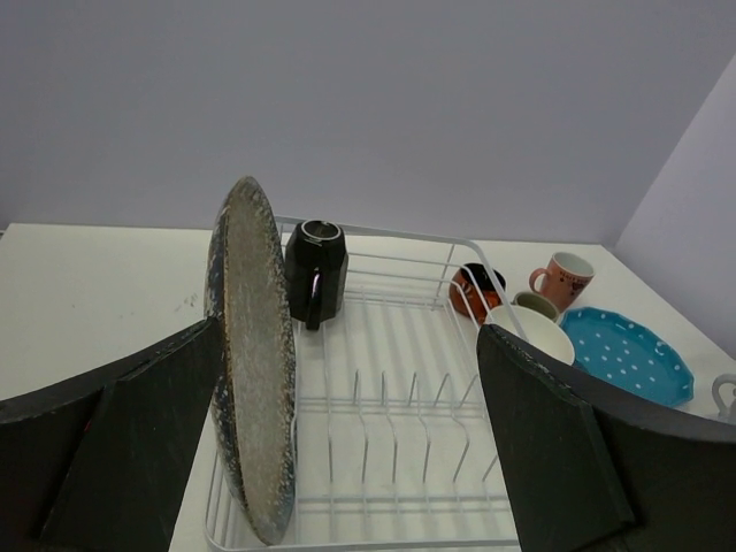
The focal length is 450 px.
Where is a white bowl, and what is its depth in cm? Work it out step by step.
Location: (543, 332)
Opposite edges: (497, 307), (574, 351)
Size in the image = sqrt((574 - 497)^2 + (351 - 307)^2) = 89 px
Physical size ≈ 11.1 cm
Depth = focal length * physical size / size in the image = 450 * 11.1 / 89 = 56.1 cm
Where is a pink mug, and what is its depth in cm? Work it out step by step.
Location: (568, 273)
Opposite edges: (547, 266), (581, 292)
Size in the image = sqrt((581 - 547)^2 + (292 - 266)^2) = 43 px
Physical size ≈ 6.5 cm
Depth = focal length * physical size / size in the image = 450 * 6.5 / 43 = 68.0 cm
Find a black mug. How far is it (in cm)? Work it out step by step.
Location: (315, 247)
Opposite edges: (316, 220), (316, 329)
Size in the image = 329 - 220 = 109 px
Physical size ≈ 13.2 cm
Depth = focal length * physical size / size in the image = 450 * 13.2 / 109 = 54.5 cm
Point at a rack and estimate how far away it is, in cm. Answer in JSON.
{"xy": [399, 470], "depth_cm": 45.7}
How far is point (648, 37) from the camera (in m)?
0.711
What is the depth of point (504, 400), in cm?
12.2
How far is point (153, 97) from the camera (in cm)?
58.1
